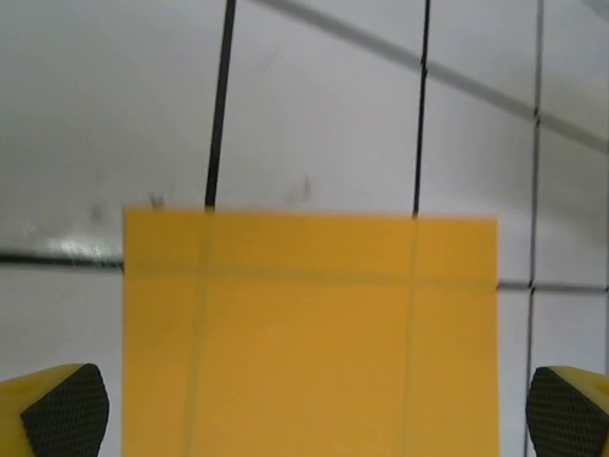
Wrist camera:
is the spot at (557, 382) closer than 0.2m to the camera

yes

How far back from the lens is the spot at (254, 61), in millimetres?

roughly 170mm

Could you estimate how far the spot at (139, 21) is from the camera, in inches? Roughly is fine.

roughly 6in

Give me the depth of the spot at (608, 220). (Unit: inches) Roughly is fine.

roughly 13in

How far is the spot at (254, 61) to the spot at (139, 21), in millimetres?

roughly 41mm

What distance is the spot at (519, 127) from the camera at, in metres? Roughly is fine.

roughly 0.27m

